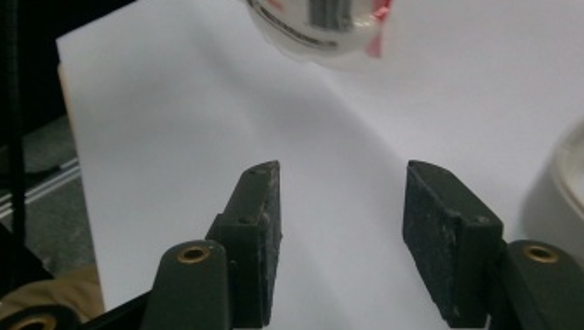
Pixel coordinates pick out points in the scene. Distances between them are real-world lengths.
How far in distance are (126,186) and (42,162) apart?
1.24 m

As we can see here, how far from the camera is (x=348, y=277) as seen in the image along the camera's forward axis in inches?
8.27

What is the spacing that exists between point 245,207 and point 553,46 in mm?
295

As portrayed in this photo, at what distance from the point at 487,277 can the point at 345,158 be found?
18.6cm

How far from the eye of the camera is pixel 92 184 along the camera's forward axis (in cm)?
30.2

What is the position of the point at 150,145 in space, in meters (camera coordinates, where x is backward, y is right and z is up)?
(-0.310, -0.113, 0.016)

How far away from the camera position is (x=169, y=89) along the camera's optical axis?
344mm

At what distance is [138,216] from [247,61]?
0.16 m

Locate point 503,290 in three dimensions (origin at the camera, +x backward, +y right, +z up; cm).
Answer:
(-6.7, 3.9, -2.3)

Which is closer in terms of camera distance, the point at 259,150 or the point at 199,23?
the point at 259,150

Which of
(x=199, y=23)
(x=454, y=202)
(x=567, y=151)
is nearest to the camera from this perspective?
(x=454, y=202)

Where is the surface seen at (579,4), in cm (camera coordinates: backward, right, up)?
(-28.6, 22.7, 12.7)

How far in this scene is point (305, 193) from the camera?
249 mm

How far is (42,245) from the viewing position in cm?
110.7

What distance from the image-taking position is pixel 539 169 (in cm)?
21.7

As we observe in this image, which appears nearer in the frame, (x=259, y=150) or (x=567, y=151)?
(x=567, y=151)

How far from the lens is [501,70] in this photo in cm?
26.8

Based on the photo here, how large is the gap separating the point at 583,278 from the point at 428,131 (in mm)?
203

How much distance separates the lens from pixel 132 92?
35.5 cm

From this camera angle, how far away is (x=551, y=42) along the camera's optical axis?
0.27 meters

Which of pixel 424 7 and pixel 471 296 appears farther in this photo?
pixel 424 7

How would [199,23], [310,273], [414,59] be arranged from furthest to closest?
[199,23] > [414,59] > [310,273]

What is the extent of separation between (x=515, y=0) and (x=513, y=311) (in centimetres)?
32.7
